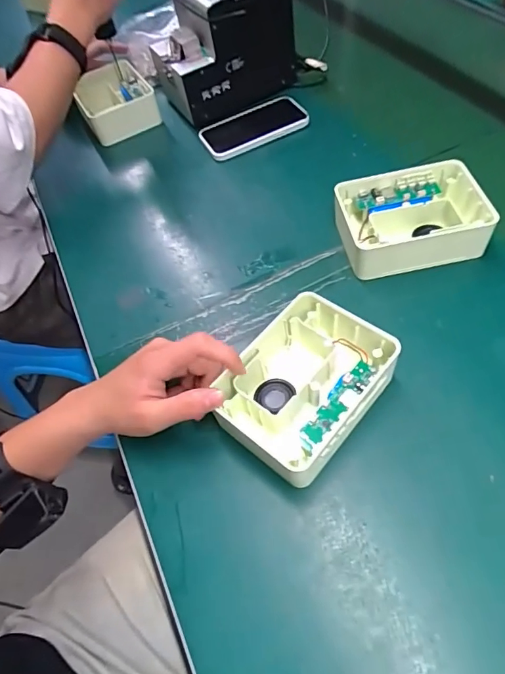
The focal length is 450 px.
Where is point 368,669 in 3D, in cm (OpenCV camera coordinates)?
(7.5, 21.6, 29.8)

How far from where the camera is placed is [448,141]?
0.607 meters

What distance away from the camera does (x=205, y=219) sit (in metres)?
0.606

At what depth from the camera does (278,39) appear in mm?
678

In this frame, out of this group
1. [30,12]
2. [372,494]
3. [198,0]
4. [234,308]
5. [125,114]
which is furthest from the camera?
[30,12]

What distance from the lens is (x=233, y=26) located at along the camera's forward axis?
62.5 cm

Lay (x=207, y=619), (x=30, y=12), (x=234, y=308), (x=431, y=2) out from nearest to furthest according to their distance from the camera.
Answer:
1. (x=207, y=619)
2. (x=234, y=308)
3. (x=431, y=2)
4. (x=30, y=12)

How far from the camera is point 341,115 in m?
0.666

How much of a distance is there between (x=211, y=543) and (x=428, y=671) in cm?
16.8

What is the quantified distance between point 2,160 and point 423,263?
469 mm

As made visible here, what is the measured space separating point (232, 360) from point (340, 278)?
0.186 m

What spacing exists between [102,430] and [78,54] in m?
0.500

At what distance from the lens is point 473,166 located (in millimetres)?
588

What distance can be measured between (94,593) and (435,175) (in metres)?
0.581

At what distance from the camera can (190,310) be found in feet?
1.604

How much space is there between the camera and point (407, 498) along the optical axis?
361 mm

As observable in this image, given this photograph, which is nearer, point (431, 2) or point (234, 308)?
point (234, 308)

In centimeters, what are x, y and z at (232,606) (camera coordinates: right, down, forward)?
(-1.5, 19.5, 33.2)

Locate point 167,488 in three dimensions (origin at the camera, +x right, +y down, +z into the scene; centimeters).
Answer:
(-7.1, 12.7, 38.4)

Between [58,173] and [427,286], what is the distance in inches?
24.32

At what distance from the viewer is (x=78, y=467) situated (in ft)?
3.581

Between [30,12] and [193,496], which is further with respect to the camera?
[30,12]

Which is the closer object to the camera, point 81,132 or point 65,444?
point 65,444
